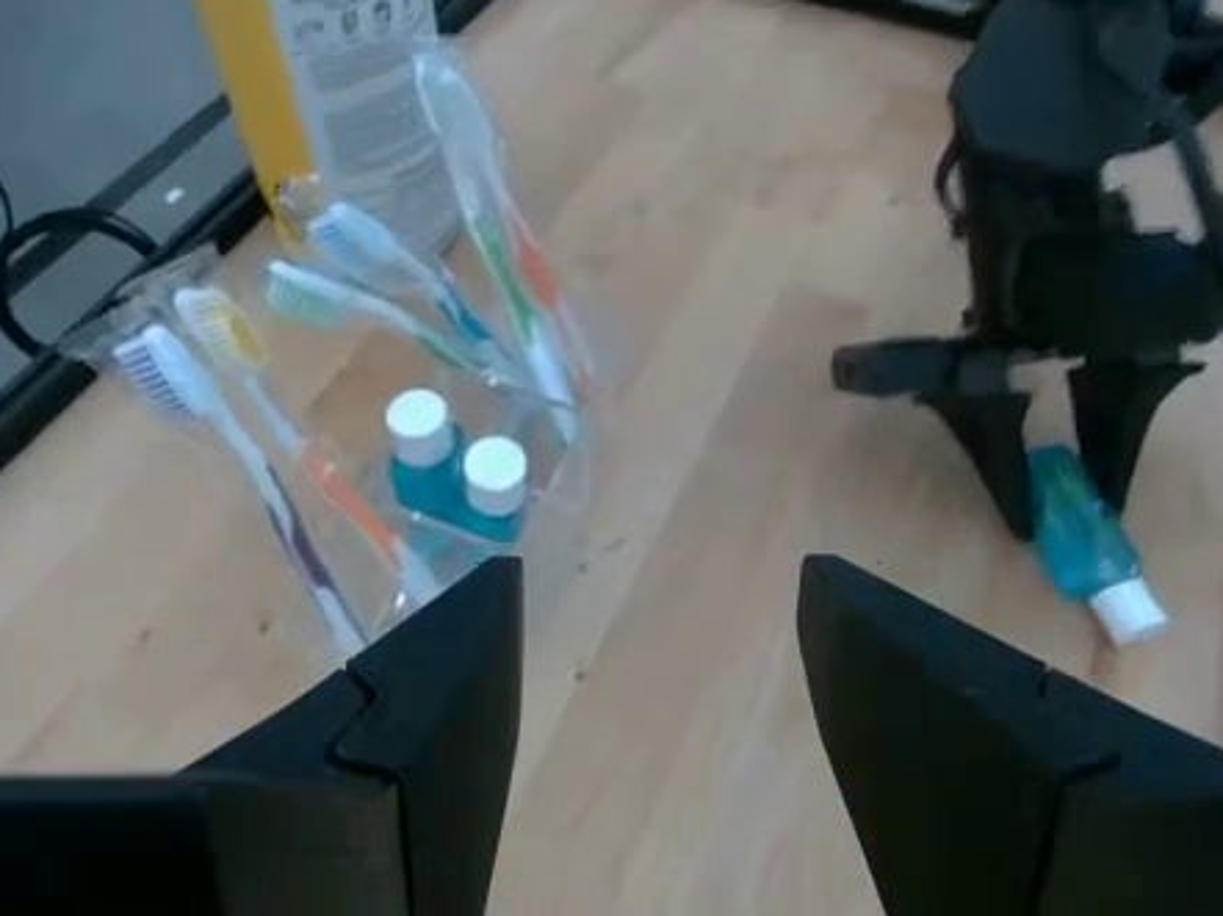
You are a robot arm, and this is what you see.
Physically, the small blue bottle at pixel 1080,535 is about 8.8 centimetres in length.
The nearer to the camera, of the toothbrush at pixel 164,369 and the small blue bottle at pixel 1080,535, is the toothbrush.
For the small blue bottle at pixel 1080,535, the width is 3.6 centimetres.
From the small blue bottle at pixel 1080,535 to the toothbrush at pixel 164,369 it is 36.4 centimetres.
